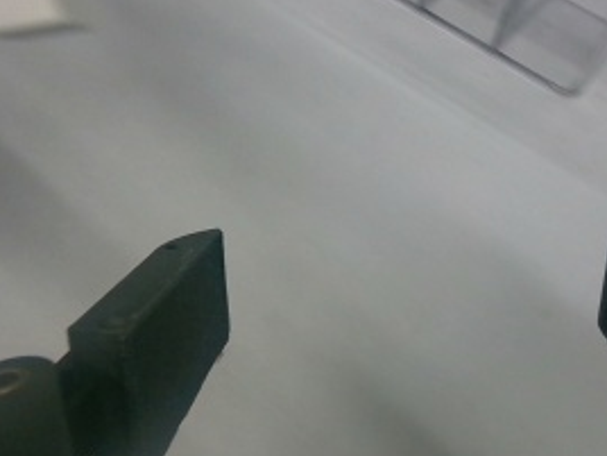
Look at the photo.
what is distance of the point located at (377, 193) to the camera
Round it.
Roughly 18cm from the viewpoint.
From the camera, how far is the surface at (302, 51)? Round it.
Roughly 22cm from the viewpoint.
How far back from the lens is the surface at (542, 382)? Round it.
Approximately 15cm.
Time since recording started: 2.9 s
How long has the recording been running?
2.9 seconds
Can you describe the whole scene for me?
A pale grey, mostly bare surface fills the view, with soft shadows across it. A dark gripper finger rises at the lower left, and a sliver of another dark part shows at the right edge. Part of a clear item with a dark rim is at the upper right, and a blurry whitish shape sits in the top left corner.
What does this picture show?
It shows a close view of a mostly empty light grey surface, with dark gripper parts at the edges and a partly visible see-through item at the upper right.
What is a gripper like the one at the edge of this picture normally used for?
Grasping and holding objects
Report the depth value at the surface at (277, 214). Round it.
Roughly 18cm.
